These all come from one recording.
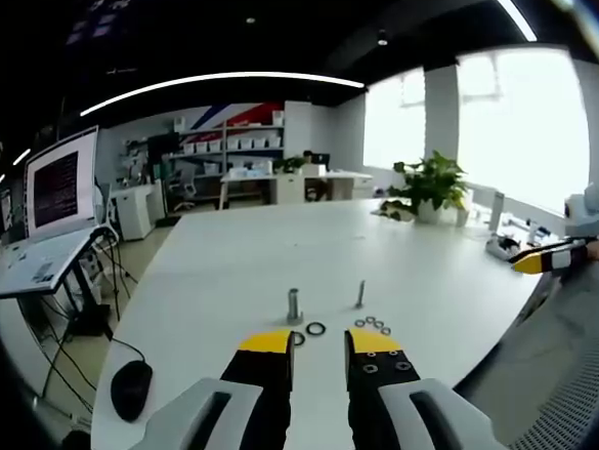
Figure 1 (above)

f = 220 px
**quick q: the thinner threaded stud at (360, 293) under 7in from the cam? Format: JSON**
{"answer": false}

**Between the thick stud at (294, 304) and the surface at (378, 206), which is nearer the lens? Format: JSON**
{"answer": "thick stud at (294, 304)"}

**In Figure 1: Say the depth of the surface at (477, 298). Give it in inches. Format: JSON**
{"answer_in": 14.6}

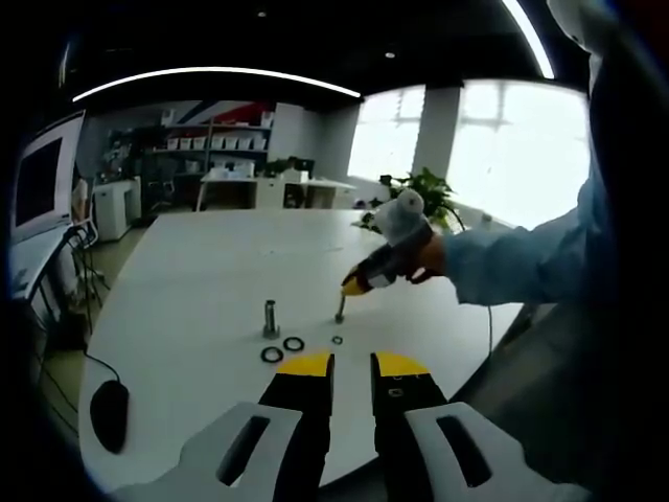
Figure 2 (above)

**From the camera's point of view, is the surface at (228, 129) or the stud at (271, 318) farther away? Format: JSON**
{"answer": "surface at (228, 129)"}

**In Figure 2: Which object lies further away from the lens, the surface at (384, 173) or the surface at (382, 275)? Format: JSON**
{"answer": "surface at (384, 173)"}

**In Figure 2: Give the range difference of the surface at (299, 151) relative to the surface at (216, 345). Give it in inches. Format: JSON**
{"answer_in": 197.1}

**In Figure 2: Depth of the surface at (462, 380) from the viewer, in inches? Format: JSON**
{"answer_in": 11.9}

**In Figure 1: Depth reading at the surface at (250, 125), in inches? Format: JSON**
{"answer_in": 200.4}

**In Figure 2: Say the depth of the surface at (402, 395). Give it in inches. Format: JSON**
{"answer_in": 2.8}

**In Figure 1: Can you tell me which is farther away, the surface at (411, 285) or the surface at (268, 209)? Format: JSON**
{"answer": "surface at (268, 209)"}

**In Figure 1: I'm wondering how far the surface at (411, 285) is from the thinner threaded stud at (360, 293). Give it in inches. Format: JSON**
{"answer_in": 6.4}

